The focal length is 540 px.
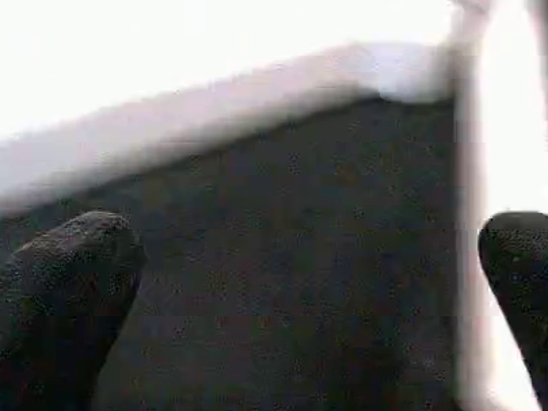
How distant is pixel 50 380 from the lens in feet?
0.235

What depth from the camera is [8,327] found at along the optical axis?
0.222 feet

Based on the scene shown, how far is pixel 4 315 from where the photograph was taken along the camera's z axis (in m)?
0.069

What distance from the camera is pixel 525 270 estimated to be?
0.079 m

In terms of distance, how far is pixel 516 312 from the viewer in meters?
0.083

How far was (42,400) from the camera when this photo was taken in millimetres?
70

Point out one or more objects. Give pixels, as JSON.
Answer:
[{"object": "loose leg", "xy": [509, 145]}]
